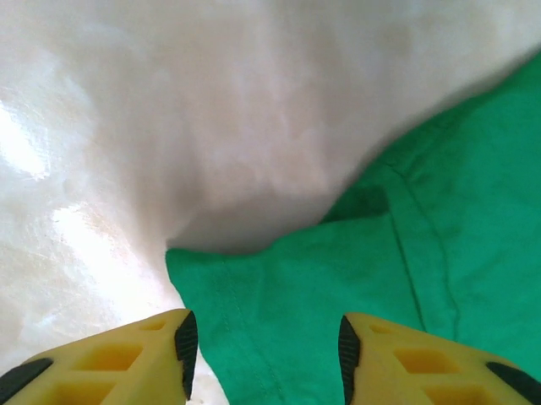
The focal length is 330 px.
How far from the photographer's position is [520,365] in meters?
0.198

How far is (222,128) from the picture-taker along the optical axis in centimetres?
10.8

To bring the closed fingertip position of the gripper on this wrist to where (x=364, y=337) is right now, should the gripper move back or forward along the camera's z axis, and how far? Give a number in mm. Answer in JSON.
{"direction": "back", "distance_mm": 20}

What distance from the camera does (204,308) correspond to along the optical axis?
4.98 inches

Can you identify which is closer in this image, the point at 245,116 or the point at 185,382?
the point at 185,382

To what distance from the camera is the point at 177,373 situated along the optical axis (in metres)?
0.077

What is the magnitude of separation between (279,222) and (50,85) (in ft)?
0.274

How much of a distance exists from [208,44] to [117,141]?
0.131ft

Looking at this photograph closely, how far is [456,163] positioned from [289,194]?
70mm

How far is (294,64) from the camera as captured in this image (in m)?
0.106

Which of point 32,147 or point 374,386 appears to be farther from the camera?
point 32,147

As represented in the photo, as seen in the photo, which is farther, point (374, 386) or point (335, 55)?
point (335, 55)

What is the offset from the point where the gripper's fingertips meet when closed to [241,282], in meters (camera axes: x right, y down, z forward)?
(-0.010, -0.005, 0.032)

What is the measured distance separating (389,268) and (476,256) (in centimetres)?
4.7

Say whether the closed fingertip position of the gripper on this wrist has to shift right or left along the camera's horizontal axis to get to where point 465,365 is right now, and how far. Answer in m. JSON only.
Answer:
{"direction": "right", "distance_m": 0.038}

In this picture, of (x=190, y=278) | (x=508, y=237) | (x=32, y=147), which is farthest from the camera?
(x=508, y=237)

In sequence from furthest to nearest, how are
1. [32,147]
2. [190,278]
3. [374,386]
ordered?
[190,278] > [32,147] > [374,386]

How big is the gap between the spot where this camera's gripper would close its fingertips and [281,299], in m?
0.040

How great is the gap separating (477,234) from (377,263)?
0.051m

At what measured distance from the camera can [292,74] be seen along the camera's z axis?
4.23 inches

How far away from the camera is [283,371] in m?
0.147

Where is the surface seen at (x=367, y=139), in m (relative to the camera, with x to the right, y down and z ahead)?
(0.038, -0.024, 0.122)

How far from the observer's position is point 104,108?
9.7 cm

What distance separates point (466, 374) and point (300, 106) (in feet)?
0.282

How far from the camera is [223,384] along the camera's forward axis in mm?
144

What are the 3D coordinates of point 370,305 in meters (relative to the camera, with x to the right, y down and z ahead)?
(0.046, 0.044, 0.145)

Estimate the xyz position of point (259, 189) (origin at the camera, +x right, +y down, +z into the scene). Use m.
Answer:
(-0.002, -0.006, 0.119)
